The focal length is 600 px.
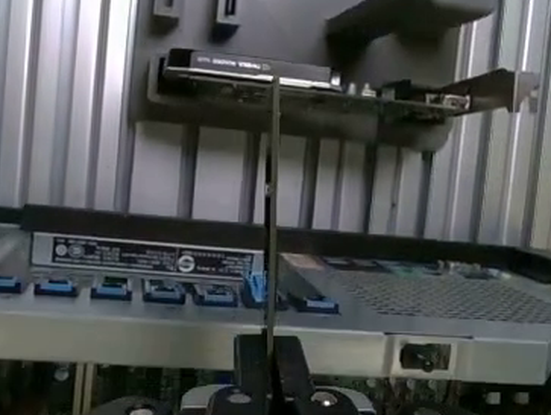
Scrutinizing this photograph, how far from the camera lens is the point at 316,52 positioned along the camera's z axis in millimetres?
373

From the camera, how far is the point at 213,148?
373 mm

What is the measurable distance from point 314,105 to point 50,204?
168mm

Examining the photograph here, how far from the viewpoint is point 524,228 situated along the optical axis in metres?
0.434

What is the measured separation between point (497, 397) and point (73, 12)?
358mm

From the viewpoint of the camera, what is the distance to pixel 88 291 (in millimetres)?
229

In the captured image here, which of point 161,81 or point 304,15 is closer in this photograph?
point 161,81

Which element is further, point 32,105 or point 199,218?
point 199,218

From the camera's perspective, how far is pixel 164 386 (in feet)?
1.192

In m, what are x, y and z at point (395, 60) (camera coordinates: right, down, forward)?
(0.076, -0.094, 0.387)

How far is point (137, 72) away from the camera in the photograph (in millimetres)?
354

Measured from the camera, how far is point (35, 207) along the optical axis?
0.337m

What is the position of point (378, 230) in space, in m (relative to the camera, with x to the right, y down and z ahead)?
(0.068, 0.015, 0.408)

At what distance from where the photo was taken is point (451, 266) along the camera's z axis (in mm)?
378

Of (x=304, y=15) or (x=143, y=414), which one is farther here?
(x=304, y=15)

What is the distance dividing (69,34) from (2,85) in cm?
5.0

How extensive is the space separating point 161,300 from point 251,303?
37 millimetres

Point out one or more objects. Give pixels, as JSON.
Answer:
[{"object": "ram", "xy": [272, 205]}]
